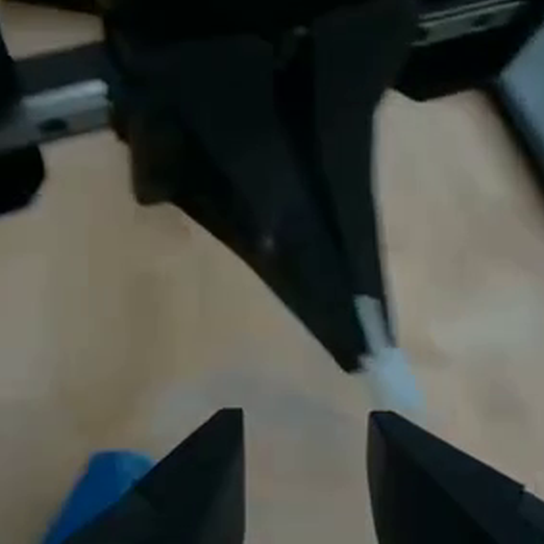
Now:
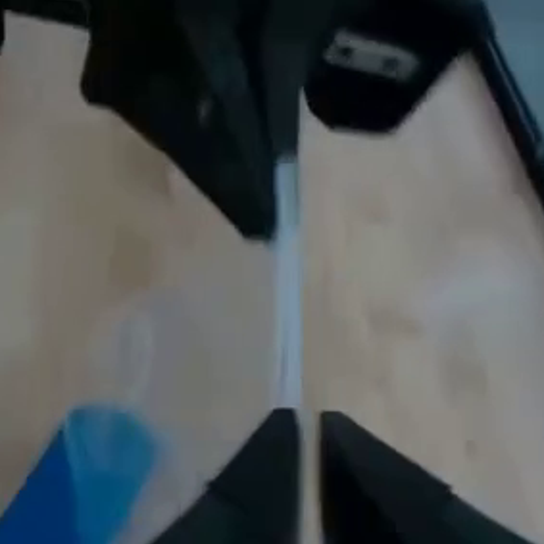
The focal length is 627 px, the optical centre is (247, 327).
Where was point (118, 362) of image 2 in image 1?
[136, 404]
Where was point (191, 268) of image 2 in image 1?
[208, 305]
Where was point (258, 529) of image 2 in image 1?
on the gripper
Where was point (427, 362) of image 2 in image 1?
[459, 393]
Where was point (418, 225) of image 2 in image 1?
[437, 254]
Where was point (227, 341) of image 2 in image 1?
[249, 378]
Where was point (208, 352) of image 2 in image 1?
[230, 391]
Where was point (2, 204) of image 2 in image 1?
[13, 248]
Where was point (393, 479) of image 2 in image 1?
on the gripper
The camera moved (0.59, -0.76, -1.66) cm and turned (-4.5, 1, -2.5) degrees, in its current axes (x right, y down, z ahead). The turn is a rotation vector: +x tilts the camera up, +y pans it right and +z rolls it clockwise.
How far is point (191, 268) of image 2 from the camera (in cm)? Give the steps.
Same point in image 1: (208, 305)
Lens distortion: small
Corrected for the turn = (208, 305) rotated by (4.5, -1, 2.5) degrees = (199, 253)
Shift in y = 253 - 268 = -15 px
Pixels from centre = 253 - 327 = -74 px
Depth = (focal length * move down - pixels from centre * move ahead) / shift = (627 * (-0.76) - (-74) * (-1.66)) / (-15) = (-476.52 - 122.84) / (-15) = -599.36 / (-15) = 40.0 cm
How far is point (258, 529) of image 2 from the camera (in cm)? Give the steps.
Same point in image 1: it moves with the camera, so can't triangulate
Depth: about 6.4 cm
